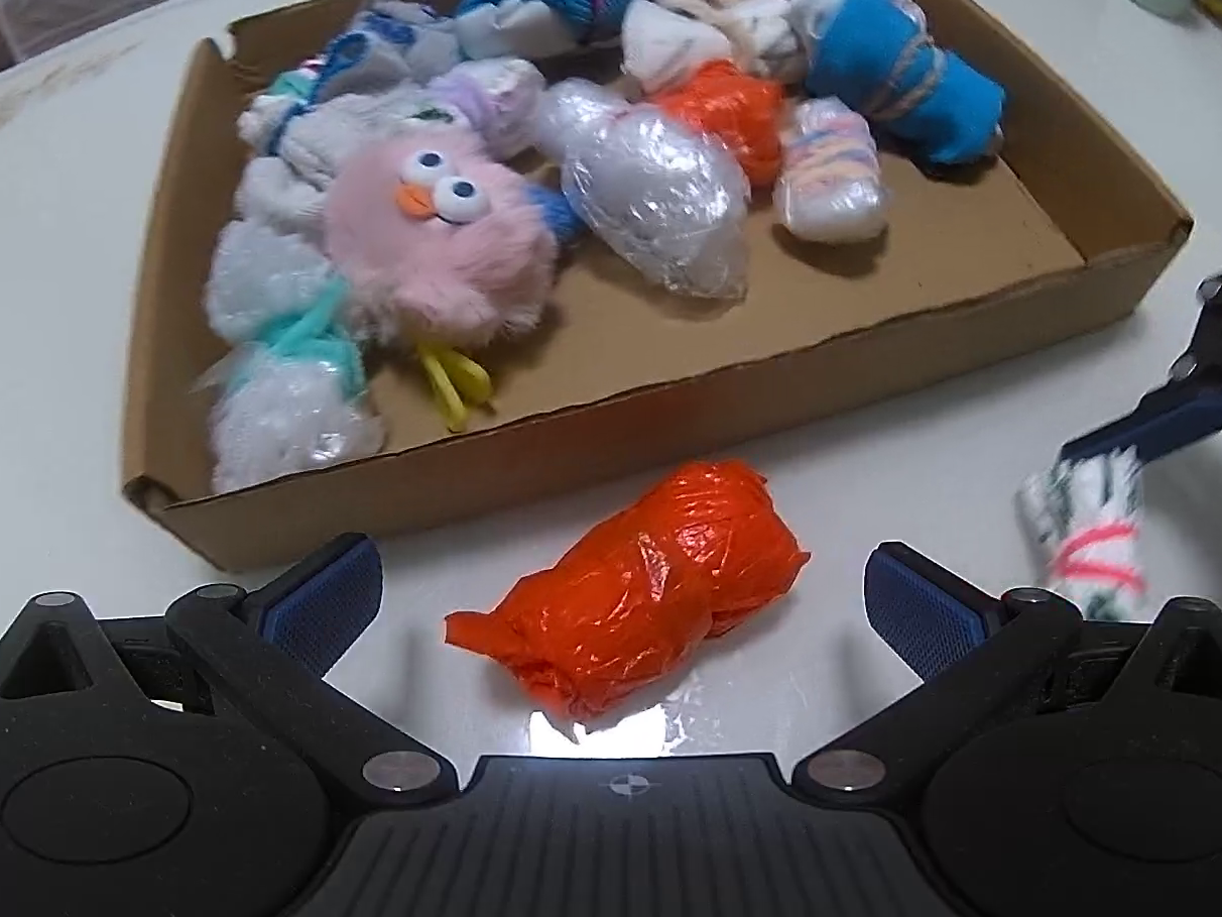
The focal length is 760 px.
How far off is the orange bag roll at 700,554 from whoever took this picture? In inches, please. 6.0 in
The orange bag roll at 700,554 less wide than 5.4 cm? yes
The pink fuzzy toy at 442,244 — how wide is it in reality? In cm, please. 5.2 cm
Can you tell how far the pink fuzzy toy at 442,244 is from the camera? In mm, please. 181 mm
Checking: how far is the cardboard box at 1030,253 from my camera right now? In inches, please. 9.4 in
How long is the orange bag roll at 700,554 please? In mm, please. 66 mm
